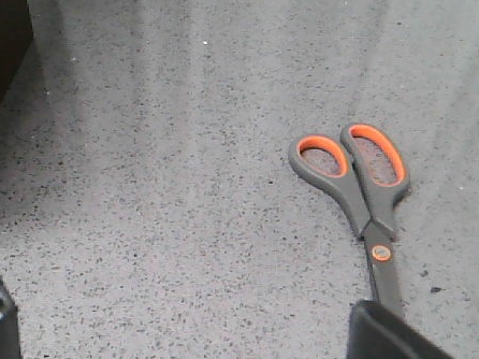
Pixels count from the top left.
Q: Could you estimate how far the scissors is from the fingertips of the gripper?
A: approximately 10.0 inches
